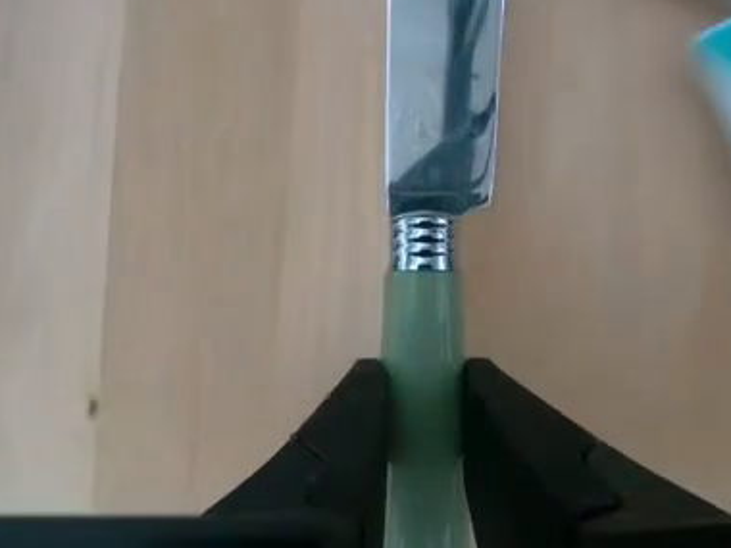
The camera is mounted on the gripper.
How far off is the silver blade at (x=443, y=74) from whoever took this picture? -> Approx. 11.4 cm
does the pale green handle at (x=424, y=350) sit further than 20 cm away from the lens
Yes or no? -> No
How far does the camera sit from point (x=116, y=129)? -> Approx. 16.6 cm
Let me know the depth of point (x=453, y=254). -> Approx. 11.3 cm
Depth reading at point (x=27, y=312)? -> Approx. 17.0 cm
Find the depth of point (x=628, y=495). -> Approx. 6.1 cm
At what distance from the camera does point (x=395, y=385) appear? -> Approx. 10.7 cm
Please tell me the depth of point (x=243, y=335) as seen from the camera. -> Approx. 15.6 cm
